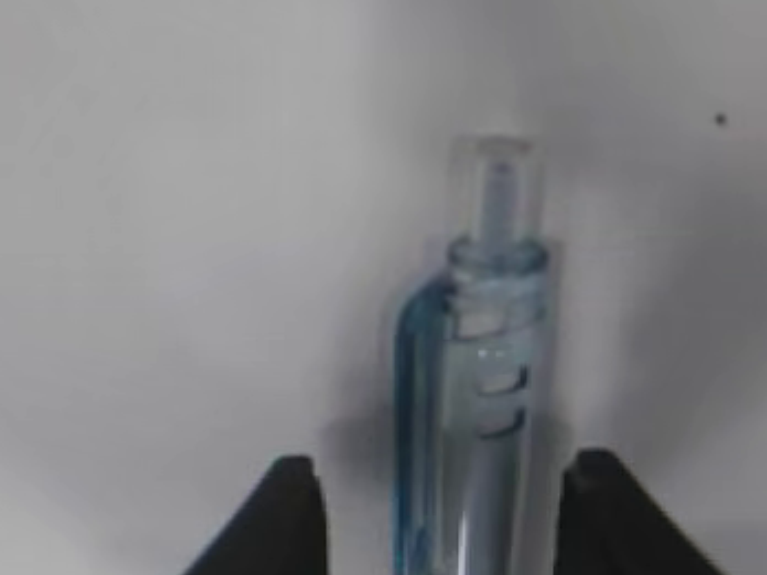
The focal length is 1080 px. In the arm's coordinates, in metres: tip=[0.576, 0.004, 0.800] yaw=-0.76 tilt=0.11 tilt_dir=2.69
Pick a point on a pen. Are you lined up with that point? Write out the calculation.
Pen: pixel (481, 430)
Going straight down, the gripper lands at: (435, 484)
Error right in the picture ≈ 0.005 m
Error up in the picture ≈ 0.008 m
Picture right, in the arm's axes = (cos(yaw), sin(yaw)) = (cos(-0.76), sin(-0.76)) = (0.725, -0.689)
Picture up, in the arm's axes = (-sin(yaw), cos(yaw)) = (0.689, 0.725)
Move = error right × picture right + error up × picture up = 0.005 × (0.725, -0.689) + 0.008 × (0.689, 0.725) = (0.009, 0.002) m
Target = tip + move = (0.576, 0.004) + (0.009, 0.002) = (0.585, 0.006) m
Distance to move = √(0.009² + 0.002²) = 0.009 m
Lined up (within 0.02 m)? 0.009 < 0.02, so yes
